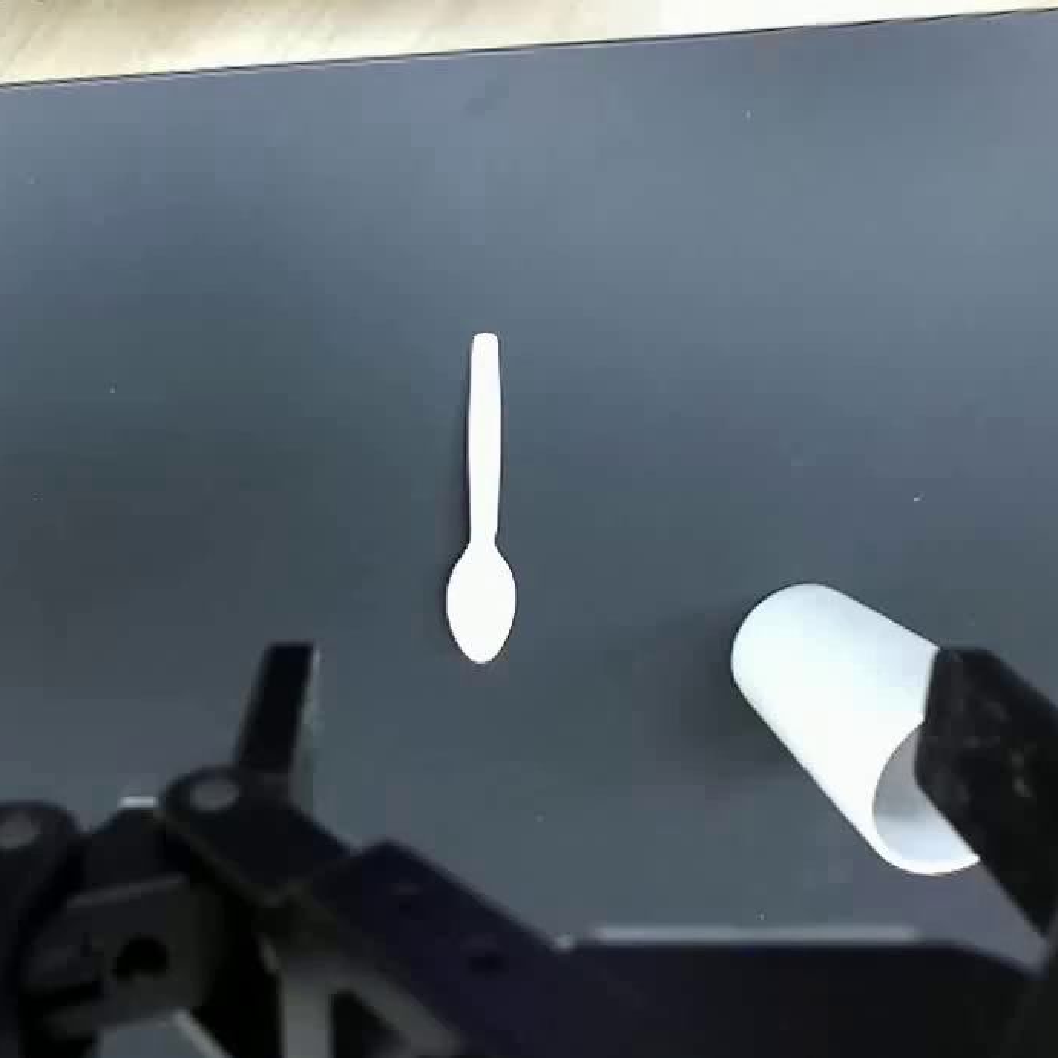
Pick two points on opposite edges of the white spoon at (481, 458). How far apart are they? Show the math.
Real size ≈ 15.2 cm
Opposite edges: (481, 333), (481, 663)
Size in the image = 663 - 333 = 330 px
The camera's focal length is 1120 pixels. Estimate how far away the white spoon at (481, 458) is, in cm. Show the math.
Depth = focal length × real size / size in the image = 1120 × 15.2 / 330 = 51.6 cm
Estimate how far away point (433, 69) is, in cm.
43.3
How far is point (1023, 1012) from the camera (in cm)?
7.8
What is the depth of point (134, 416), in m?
0.453
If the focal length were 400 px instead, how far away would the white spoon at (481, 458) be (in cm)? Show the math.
Depth = focal length × real size / size in the image = 400 × 15.2 / 330 = 18.4 cm
